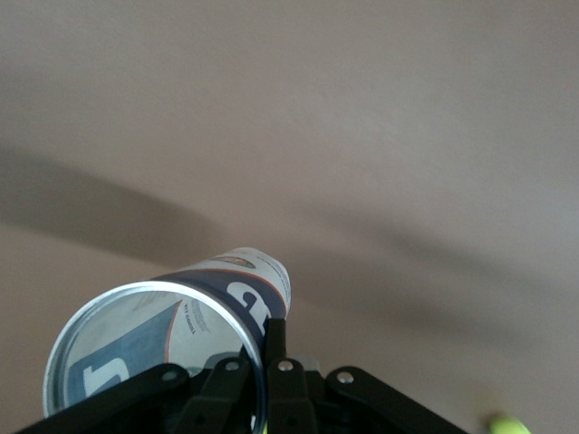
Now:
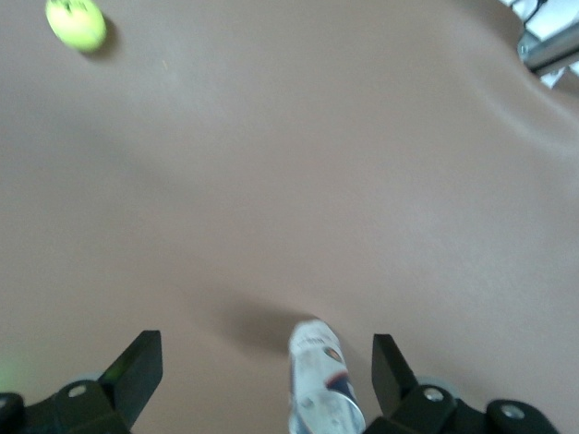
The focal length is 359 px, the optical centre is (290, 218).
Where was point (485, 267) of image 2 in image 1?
[384, 93]
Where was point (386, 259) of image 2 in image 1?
[255, 109]
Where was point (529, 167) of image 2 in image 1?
out of view
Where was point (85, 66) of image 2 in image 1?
out of view
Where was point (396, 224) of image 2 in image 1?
[257, 56]
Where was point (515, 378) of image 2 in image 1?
[438, 221]
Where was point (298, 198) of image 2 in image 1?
[101, 43]
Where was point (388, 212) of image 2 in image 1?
[240, 40]
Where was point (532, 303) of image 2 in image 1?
[445, 128]
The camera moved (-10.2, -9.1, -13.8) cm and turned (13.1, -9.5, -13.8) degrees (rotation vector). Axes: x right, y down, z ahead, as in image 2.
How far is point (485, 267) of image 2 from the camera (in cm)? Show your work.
In image 1: (384, 93)
Lens distortion: small
With the camera's turn undone = (384, 93) rotated by (-13.1, 9.5, 13.8) degrees = (463, 207)
Shift in y = 207 - 267 = -60 px
Pixels from centre = 207 - 218 = -11 px
Depth = (focal length * move down - pixels from centre * move ahead) / shift = (359 * (-9.1) - (-11) * (-13.8)) / (-60) = (-3266.9 - 151.8) / (-60) = -3418.7 / (-60) = 57.0 cm
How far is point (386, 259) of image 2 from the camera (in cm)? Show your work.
In image 1: (255, 109)
Lens distortion: small
With the camera's turn undone = (255, 109) rotated by (-13.1, 9.5, 13.8) degrees = (331, 196)
Shift in y = 196 - 259 = -63 px
Pixels from centre = 196 - 218 = -22 px
Depth = (focal length * move down - pixels from centre * move ahead) / shift = (359 * (-9.1) - (-22) * (-13.8)) / (-63) = (-3266.9 - 303.6) / (-63) = -3570.5 / (-63) = 56.7 cm
